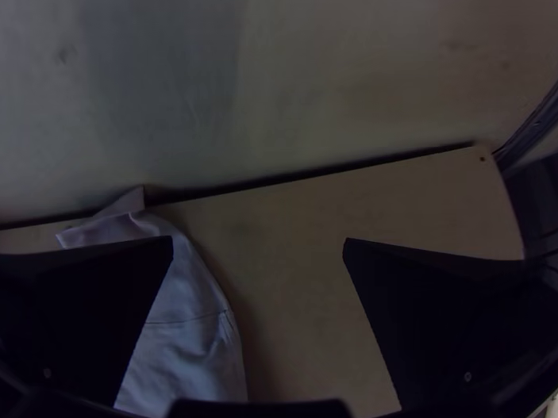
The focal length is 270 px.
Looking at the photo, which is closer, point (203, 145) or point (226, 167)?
point (203, 145)

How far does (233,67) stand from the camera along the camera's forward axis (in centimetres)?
14.3

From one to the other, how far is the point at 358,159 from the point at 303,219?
8.7 cm

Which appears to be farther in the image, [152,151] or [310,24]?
[152,151]

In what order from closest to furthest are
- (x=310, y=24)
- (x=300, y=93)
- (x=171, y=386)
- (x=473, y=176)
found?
1. (x=310, y=24)
2. (x=300, y=93)
3. (x=171, y=386)
4. (x=473, y=176)

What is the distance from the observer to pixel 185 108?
168mm

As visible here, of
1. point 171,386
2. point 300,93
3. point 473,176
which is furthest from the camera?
point 473,176

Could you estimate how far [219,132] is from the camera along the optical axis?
0.654 ft

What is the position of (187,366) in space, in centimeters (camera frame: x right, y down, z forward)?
(-7.9, 14.7, 20.9)

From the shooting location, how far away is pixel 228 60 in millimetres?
138

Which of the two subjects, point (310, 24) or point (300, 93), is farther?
point (300, 93)

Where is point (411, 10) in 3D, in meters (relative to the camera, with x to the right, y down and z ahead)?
(0.081, -0.111, 0.113)

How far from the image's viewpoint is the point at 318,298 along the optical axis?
0.231 m

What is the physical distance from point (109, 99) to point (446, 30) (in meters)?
0.231

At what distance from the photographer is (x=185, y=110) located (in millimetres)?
170

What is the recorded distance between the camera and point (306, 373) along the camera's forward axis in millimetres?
211

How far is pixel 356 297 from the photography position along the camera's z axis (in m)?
0.229

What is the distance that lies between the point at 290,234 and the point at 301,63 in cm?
15.1

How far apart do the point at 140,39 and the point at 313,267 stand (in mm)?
218

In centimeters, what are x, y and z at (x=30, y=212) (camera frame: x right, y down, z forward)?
(-35.5, 2.0, 27.3)

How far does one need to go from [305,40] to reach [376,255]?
0.120m

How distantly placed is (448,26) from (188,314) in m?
0.305

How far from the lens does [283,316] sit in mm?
228
